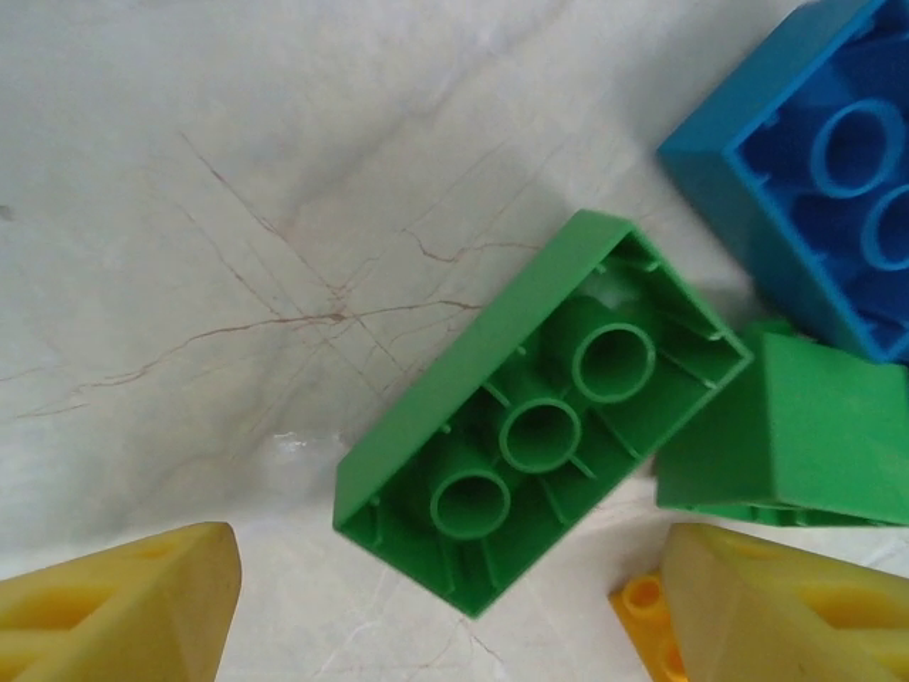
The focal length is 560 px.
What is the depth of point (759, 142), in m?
0.087
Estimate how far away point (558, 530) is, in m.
0.094
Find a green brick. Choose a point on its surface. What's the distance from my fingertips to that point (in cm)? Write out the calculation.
Where the fingertips would meet: at (451, 553), depth ≈ 9.3 cm
Green brick: at (598, 354), depth ≈ 9.4 cm
Ahead = object depth - fingertip depth = 9.4 - 9.3 = 0.1 cm
Right of the fingertips ≈ 2.5 cm
Down from the fingertips ≈ -3.3 cm
Distance = sqrt(ahead^2 + right^2 + down^2) = sqrt(0.1^2 + 2.5^2 + (-3.3)^2) = 4.1 cm
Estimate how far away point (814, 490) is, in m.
0.089
